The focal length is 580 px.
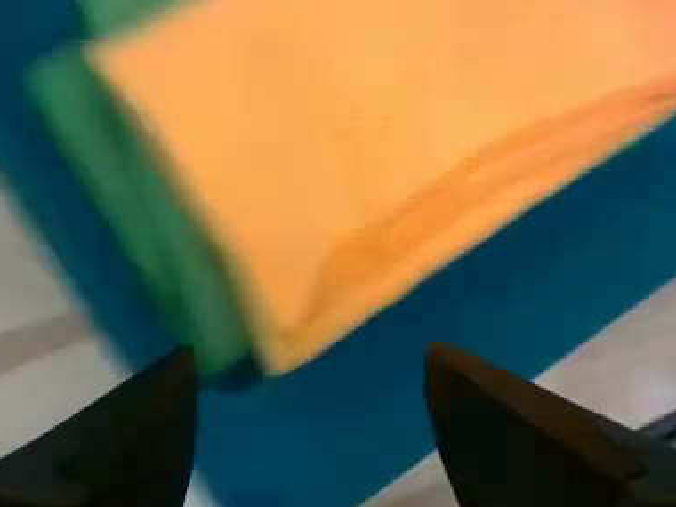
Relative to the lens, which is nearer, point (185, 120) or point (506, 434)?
point (506, 434)

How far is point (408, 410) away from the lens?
18.9 cm

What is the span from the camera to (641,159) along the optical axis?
257 mm

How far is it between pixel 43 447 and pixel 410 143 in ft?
0.396

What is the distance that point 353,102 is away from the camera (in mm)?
148

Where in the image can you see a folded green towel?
[136,193]

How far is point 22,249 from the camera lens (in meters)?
0.162

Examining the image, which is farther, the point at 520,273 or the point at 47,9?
the point at 520,273

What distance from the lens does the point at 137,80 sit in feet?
0.415

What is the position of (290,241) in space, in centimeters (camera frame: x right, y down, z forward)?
(-1.2, -0.3, 14.1)

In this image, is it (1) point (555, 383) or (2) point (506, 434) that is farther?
(1) point (555, 383)

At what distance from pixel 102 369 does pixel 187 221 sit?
0.075m

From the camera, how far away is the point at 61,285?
169 millimetres

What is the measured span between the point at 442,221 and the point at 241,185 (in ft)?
0.190

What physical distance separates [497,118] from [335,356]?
0.087 metres

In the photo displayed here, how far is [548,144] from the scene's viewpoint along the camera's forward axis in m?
0.173

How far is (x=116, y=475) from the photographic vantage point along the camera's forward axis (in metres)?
0.059

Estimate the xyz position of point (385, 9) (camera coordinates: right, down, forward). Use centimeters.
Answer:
(1.1, -6.2, 15.0)
